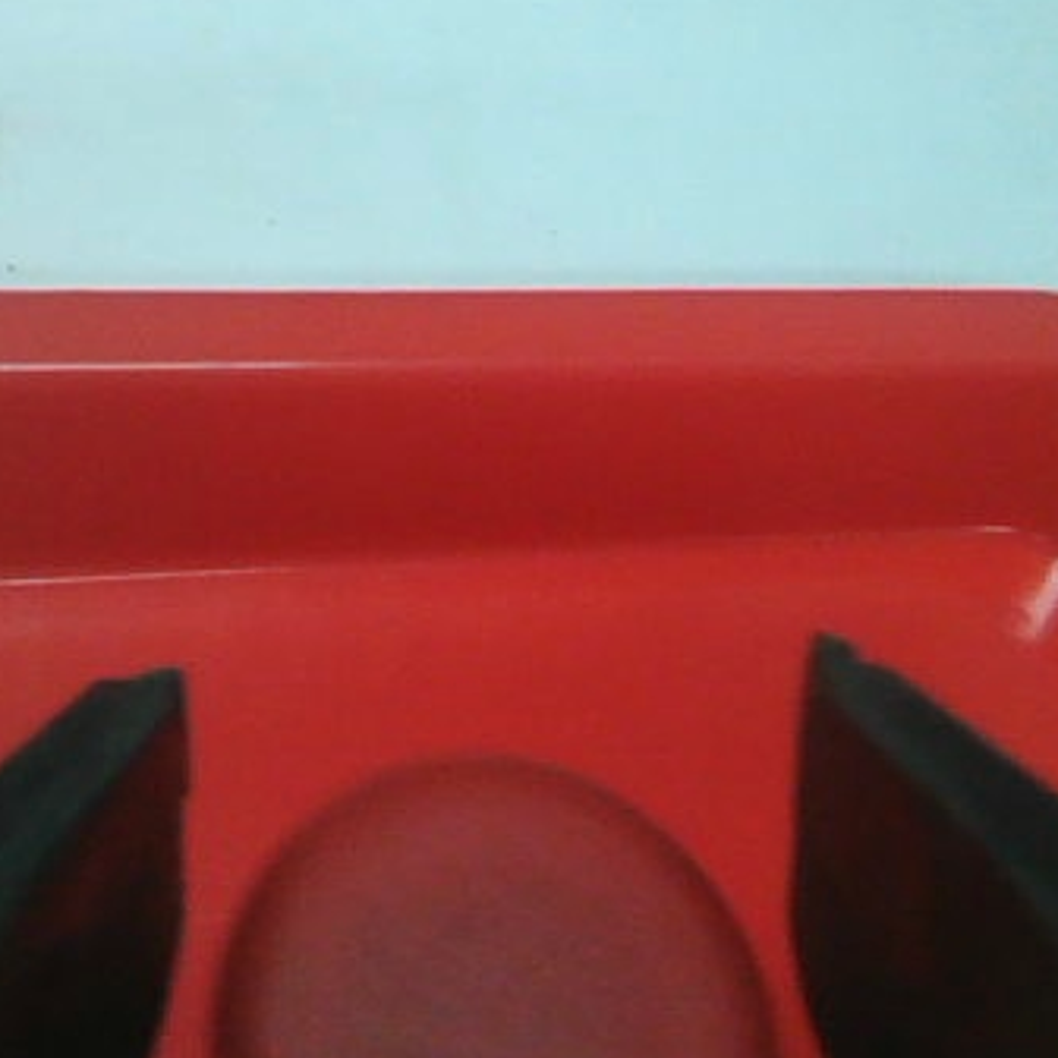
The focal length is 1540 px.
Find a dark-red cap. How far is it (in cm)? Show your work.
Location: (502, 1034)
Endpoints: (221, 998), (766, 998)
Size in pixels = 766 − 221 = 545 px
Physical size ≈ 4.0 cm
Distance = focal length × physical size ÷ size in pixels = 1540 × 4.0 ÷ 545 = 11.3 cm
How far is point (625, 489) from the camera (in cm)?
21.3
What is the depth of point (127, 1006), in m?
0.10
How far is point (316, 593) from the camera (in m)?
0.21
